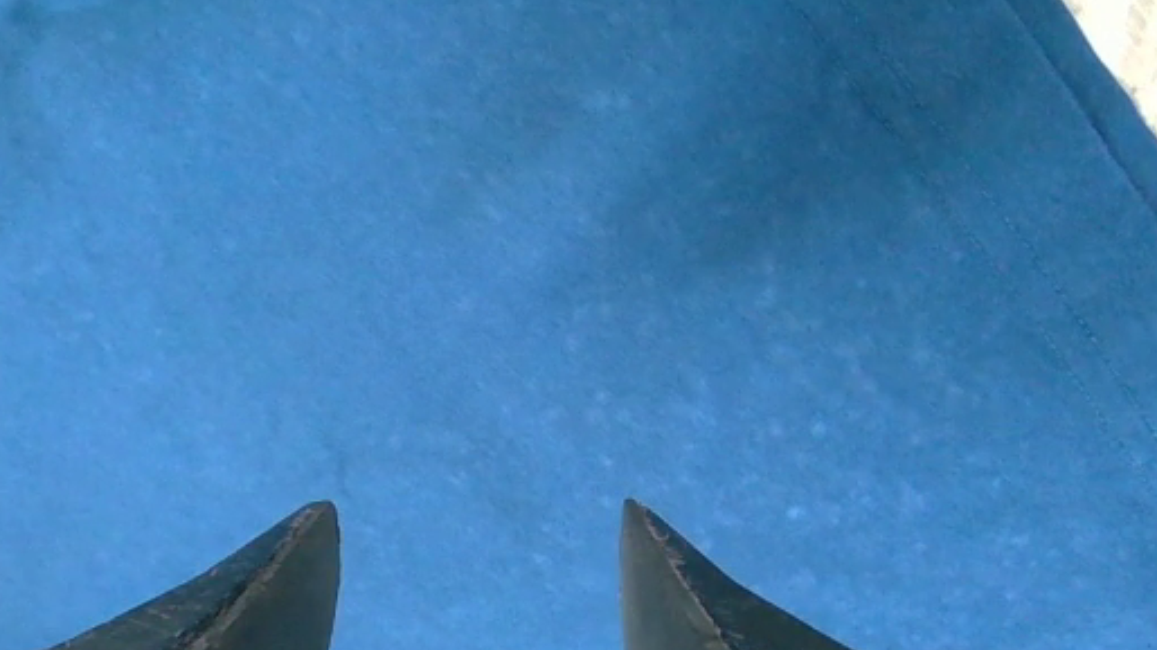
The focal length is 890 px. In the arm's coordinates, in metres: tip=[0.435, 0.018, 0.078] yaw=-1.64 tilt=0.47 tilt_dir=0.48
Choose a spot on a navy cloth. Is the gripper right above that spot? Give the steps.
Navy cloth: at (471, 214)
Spot straight below the gripper: (557, 376)
Offset right in the image ≈ -0.020 m
Offset up in the image ≈ 0.036 m
Image right, in the arm's axes = (cos(yaw), sin(yaw)) = (cos(-1.64), sin(-1.64)) = (-0.069, -0.998)
Image up, in the arm's axes = (-sin(yaw), cos(yaw)) = (0.998, -0.069)
Move = offset right * image right + offset up * image up = -0.020 * (-0.069, -0.998) + 0.036 * (0.998, -0.069) = (0.037, 0.017) m
Goal = tip + move = (0.435, 0.018) + (0.037, 0.017) = (0.472, 0.035) m
Distance to move = sqrt(0.037^2 + 0.017^2) = 0.041 m
Lined up (within 0.02 m)? 0.041 >= 0.02, so no
